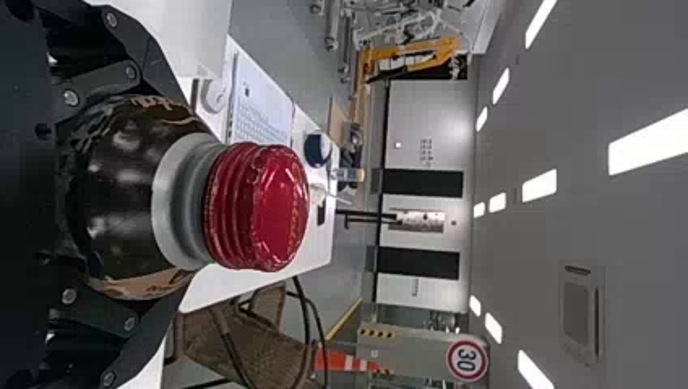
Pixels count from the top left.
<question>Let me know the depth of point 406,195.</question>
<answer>8933 millimetres</answer>
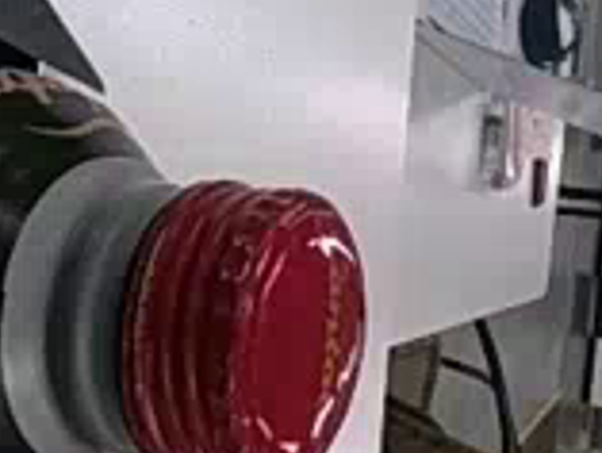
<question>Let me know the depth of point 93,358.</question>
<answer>107 millimetres</answer>
